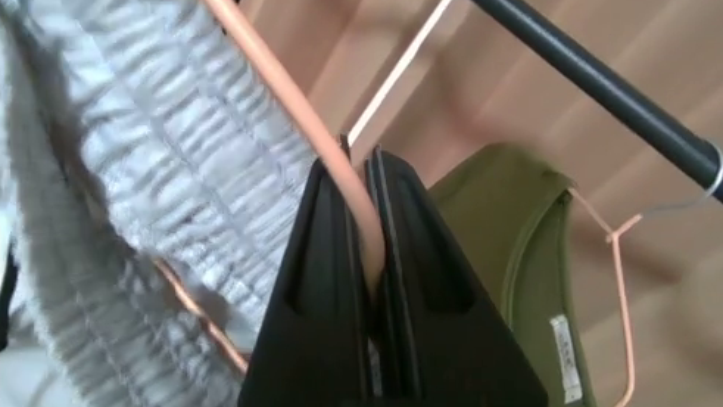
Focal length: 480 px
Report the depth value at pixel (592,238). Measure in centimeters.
Depth: 56.9 centimetres.
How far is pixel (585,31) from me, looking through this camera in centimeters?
Its depth is about 46.5 centimetres.
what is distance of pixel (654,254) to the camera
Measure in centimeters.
Depth: 54.7 centimetres.
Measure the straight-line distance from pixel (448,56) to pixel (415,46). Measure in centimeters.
Close to 4.0 centimetres.
